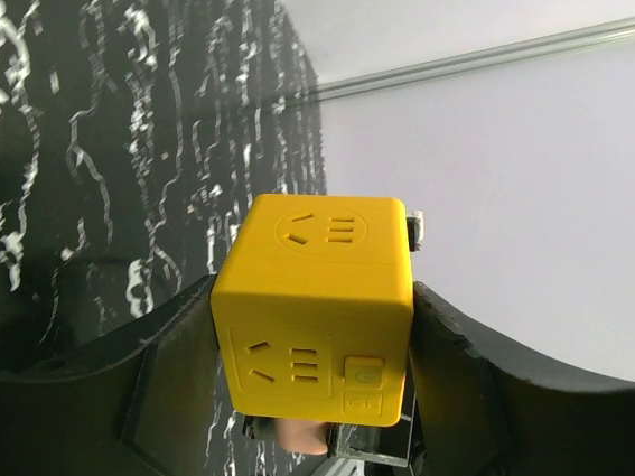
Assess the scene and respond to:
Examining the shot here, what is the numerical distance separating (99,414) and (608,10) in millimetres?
997

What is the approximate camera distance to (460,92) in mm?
889

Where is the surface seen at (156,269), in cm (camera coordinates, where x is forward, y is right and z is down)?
(30.6, -11.3, 2.2)

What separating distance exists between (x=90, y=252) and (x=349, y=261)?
0.183 metres

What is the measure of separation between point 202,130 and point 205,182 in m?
0.049

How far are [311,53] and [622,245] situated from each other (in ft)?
2.227

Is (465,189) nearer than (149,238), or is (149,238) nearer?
(149,238)

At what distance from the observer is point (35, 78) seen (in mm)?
227

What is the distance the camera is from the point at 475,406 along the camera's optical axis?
0.282ft

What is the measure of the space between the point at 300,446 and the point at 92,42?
0.266 m

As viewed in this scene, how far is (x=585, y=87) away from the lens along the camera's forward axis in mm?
819

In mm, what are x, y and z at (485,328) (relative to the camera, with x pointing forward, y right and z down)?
(103, 40, 22)

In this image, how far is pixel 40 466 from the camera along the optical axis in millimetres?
55

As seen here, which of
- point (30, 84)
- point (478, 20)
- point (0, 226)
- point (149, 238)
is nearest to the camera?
point (0, 226)

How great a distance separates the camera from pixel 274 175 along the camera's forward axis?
58.0 centimetres

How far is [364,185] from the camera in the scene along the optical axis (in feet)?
2.964

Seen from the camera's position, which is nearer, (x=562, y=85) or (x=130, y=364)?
(x=130, y=364)

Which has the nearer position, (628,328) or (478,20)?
(628,328)

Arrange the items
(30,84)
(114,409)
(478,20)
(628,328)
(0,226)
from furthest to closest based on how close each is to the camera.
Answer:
(478,20)
(628,328)
(30,84)
(0,226)
(114,409)

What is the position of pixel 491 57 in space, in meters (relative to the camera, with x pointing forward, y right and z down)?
(0.867, 0.349, -0.362)

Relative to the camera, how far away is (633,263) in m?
0.750

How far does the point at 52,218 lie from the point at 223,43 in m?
0.319

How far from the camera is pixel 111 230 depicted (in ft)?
0.879
